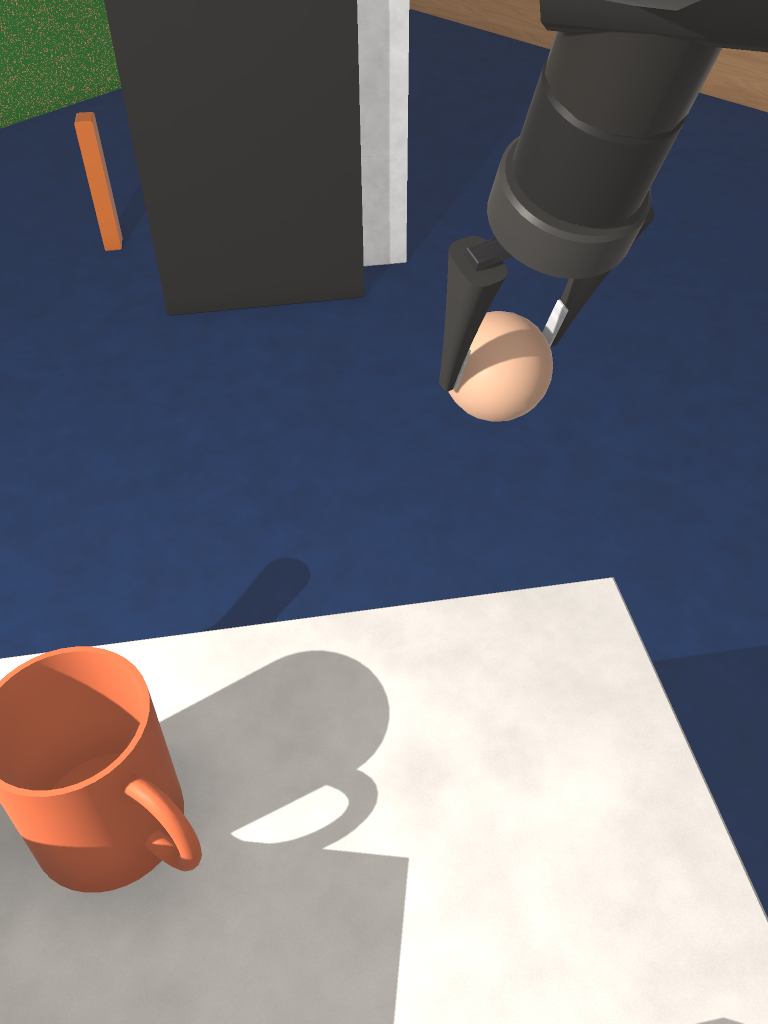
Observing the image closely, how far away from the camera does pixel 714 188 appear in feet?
8.77

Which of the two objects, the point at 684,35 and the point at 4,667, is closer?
the point at 684,35

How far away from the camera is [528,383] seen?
0.53m

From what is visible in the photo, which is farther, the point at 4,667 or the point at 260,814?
the point at 4,667

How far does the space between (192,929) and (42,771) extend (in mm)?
117

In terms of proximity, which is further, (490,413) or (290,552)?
(290,552)

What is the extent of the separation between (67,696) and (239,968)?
6.30 inches

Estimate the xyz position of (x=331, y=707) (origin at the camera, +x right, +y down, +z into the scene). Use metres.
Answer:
(-0.031, 0.117, 0.547)

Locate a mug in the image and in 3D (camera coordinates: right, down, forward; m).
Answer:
(70,744), at (-0.171, 0.127, 0.501)

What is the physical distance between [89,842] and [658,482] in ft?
5.02

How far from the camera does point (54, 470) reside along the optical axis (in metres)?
1.83

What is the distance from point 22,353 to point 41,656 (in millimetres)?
1839

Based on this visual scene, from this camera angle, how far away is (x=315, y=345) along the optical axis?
6.972ft

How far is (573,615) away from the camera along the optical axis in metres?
0.59

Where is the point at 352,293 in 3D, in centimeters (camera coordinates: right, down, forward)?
(-7.7, -53.7, 225.2)

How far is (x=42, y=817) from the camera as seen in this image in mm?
412

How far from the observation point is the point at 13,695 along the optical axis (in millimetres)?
449

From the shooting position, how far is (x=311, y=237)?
2.13 meters
